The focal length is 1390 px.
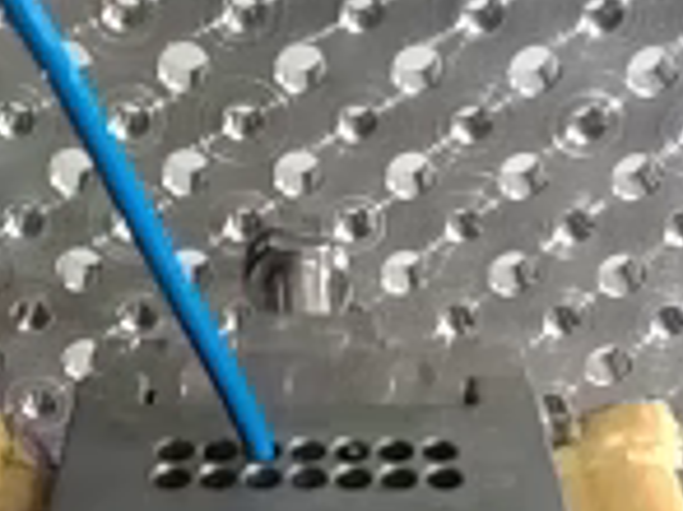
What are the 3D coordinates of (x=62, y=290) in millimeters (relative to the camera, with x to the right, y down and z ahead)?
(-51, 6, 256)

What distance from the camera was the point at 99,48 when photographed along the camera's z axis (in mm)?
234

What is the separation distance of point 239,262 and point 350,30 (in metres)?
0.049

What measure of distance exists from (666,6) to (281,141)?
2.69 inches

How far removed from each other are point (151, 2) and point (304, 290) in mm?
58

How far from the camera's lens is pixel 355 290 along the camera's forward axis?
10.20 inches

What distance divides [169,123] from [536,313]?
0.077 m

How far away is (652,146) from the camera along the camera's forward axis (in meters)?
0.248

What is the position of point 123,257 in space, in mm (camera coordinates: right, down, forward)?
(-40, 0, 253)

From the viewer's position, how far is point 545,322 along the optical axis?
0.872 ft

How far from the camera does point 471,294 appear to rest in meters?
0.260

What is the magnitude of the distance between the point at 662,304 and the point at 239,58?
9.2 cm

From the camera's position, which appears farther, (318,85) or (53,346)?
(53,346)

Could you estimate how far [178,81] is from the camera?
237 mm

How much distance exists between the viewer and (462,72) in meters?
0.239

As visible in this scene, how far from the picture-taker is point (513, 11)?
234mm

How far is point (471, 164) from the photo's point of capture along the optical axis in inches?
9.74

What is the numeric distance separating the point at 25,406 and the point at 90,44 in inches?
2.96

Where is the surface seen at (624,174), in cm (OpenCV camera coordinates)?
(5.0, -1.4, 25.1)
